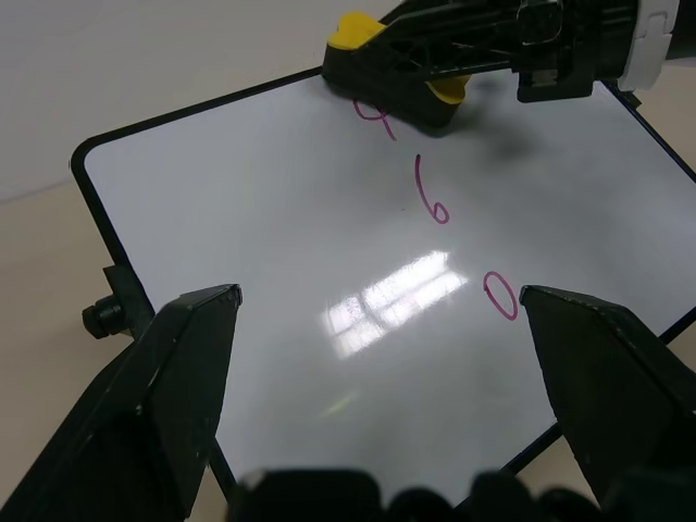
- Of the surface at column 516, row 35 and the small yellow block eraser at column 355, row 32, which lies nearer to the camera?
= surface at column 516, row 35
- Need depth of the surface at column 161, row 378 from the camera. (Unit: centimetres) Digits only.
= 6
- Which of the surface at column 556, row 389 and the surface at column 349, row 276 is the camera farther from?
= surface at column 349, row 276
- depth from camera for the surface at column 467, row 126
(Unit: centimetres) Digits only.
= 24
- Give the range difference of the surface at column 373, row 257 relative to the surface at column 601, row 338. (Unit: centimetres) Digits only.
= 12
